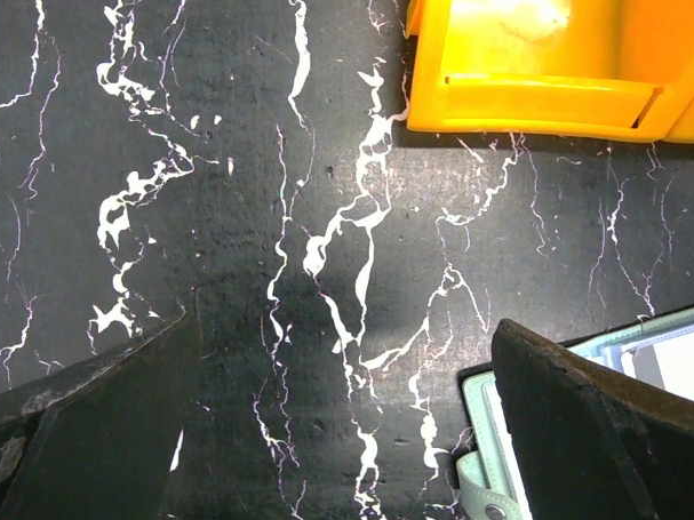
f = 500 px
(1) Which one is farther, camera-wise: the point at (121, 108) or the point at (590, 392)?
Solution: It's the point at (121, 108).
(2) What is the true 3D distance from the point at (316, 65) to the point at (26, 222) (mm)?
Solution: About 170 mm, straight-line.
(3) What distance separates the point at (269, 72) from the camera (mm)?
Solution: 254 mm or so.
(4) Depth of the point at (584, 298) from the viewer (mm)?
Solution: Roughly 260 mm.
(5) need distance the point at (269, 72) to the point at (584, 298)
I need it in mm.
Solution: About 203 mm apart.
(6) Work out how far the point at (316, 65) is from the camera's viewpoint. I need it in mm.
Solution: 254 mm.
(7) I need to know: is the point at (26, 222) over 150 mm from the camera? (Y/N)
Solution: Y.
